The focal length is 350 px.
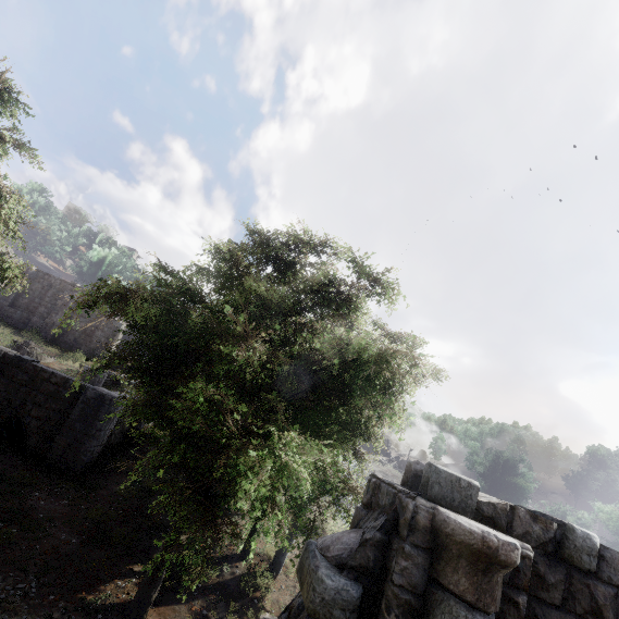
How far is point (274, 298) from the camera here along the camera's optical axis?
8.61 metres

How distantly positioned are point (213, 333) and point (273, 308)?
2688 millimetres

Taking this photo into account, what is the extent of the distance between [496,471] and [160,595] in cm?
6324

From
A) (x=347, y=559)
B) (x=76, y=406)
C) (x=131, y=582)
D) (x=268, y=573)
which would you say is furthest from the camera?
(x=76, y=406)

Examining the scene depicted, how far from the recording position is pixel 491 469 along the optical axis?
196ft

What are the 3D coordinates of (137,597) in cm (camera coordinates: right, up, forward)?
(-414, -695, 815)

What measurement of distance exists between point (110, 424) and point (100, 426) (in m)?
0.75

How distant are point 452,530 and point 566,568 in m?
1.65

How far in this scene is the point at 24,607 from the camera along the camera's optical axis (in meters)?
7.29

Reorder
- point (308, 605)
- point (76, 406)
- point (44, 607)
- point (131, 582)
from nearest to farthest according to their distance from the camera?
point (308, 605), point (44, 607), point (131, 582), point (76, 406)

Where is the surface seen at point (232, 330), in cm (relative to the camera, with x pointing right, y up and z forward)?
(-144, -40, 646)

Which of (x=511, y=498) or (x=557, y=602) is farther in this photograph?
(x=511, y=498)

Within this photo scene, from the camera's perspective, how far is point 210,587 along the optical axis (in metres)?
9.76

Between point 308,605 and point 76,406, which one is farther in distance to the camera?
point 76,406

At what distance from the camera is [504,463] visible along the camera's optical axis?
58.6m

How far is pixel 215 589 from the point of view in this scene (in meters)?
9.79

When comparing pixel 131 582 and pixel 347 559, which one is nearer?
pixel 347 559

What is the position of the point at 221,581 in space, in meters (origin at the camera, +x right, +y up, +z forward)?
(-2.63, -8.11, 10.11)

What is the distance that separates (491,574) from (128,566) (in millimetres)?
10535

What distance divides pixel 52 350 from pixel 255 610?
2921 centimetres

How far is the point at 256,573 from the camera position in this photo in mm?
10024

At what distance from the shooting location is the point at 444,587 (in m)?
2.96

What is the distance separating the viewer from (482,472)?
184 feet
